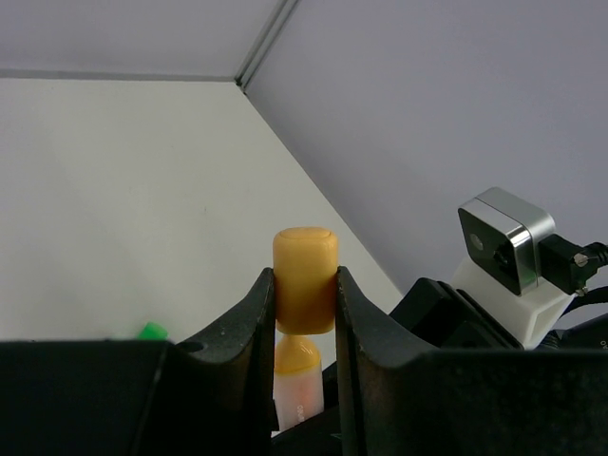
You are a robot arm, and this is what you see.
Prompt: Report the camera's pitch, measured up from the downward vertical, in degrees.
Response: 52

